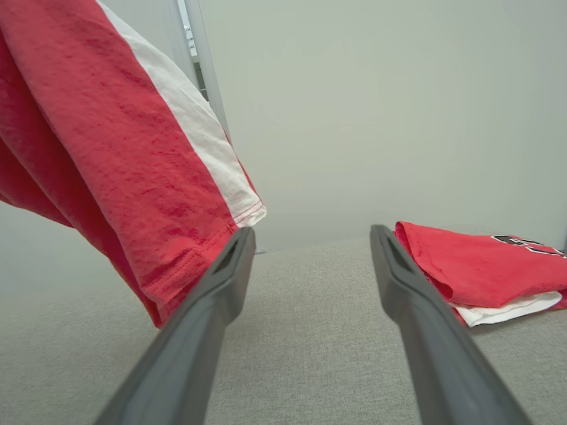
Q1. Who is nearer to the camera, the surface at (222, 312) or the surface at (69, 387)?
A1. The surface at (222, 312)

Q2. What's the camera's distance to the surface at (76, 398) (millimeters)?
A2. 299 mm

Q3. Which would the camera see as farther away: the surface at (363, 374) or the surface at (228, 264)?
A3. The surface at (363, 374)

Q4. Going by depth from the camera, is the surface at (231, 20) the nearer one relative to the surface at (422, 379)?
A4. No

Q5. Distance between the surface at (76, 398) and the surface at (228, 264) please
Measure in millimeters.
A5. 331 mm

